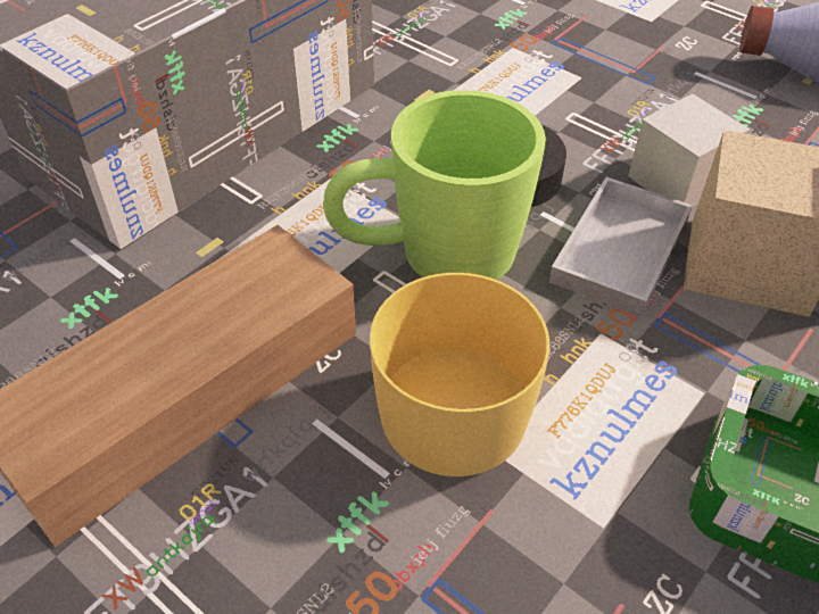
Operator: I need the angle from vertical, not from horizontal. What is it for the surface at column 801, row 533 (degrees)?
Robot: 0 degrees
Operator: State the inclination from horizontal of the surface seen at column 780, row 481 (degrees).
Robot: 0 degrees
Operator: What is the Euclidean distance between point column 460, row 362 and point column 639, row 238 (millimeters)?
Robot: 134 mm
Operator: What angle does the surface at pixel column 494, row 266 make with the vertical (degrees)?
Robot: 7 degrees
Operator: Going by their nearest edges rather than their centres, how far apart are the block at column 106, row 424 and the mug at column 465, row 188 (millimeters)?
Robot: 19 mm
